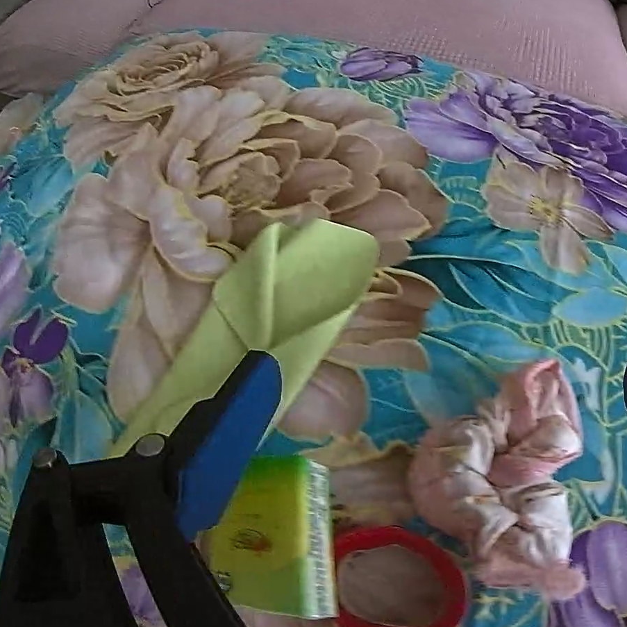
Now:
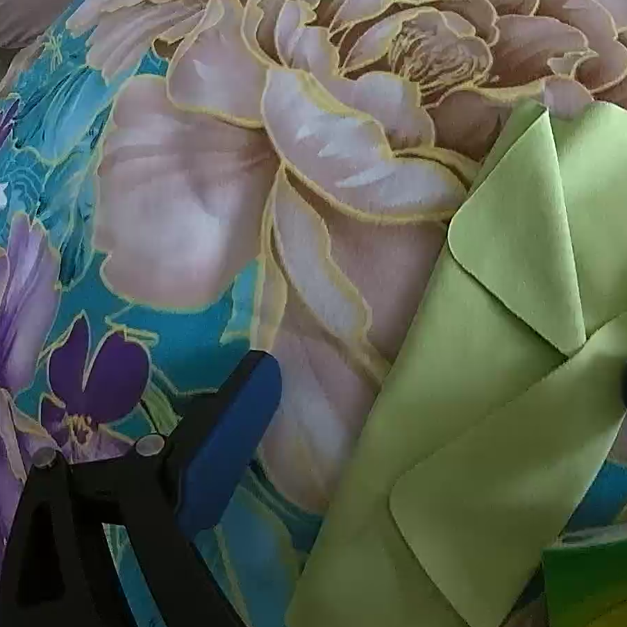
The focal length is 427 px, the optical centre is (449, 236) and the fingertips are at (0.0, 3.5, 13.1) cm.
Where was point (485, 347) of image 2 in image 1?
[221, 350]
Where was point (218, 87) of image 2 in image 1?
[132, 191]
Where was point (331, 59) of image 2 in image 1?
[193, 184]
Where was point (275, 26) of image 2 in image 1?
[171, 156]
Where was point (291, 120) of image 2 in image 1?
[162, 219]
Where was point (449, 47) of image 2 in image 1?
[256, 182]
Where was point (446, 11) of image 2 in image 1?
[268, 155]
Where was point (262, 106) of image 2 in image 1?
[150, 208]
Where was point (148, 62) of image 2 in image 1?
[99, 165]
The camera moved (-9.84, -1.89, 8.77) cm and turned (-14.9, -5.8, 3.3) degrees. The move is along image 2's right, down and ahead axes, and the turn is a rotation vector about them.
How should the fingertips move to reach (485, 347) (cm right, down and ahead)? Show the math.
Match in image 1: (221, 350)
Lens distortion: too large to triangulate
Depth ≈ 11.0 cm
Right of the camera = (x − centre x) × depth / focal length = (485 − 449) × 11.0 / 427 = 0.9 cm
Down from the camera = (y − centre y) × depth / focal length = (347 − 236) × 11.0 / 427 = 2.9 cm
Offset = (right, down, depth) − fingertips = (0.9, 2.9, 11.0) − (0.0, 3.5, 13.1) = (0.9, -0.6, -2.1) cm
Would the fingertips close on that exact spot? maybe
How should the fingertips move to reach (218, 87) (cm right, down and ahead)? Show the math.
Match in image 1: (132, 191)
Lens distortion: too large to triangulate
Depth ≈ 14.2 cm
Right of the camera ≈ -9.0 cm
Down from the camera ≈ -5.8 cm
Offset = (right, down, depth) − fingertips = (-9.0, -5.8, 14.2) − (0.0, 3.5, 13.1) = (-9.0, -9.3, 1.1) cm
Would the fingertips close on that exact spot? no
